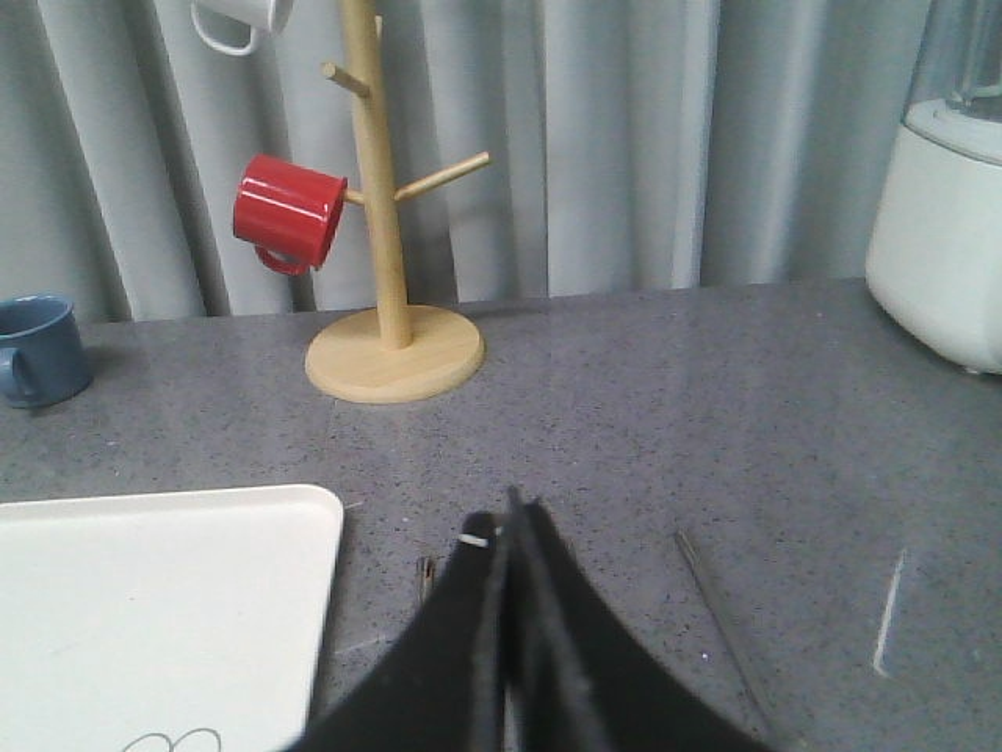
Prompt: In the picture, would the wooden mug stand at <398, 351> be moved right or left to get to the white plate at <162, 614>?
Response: left

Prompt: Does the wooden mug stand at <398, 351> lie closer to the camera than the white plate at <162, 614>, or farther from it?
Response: farther

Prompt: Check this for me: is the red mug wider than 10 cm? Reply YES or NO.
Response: NO

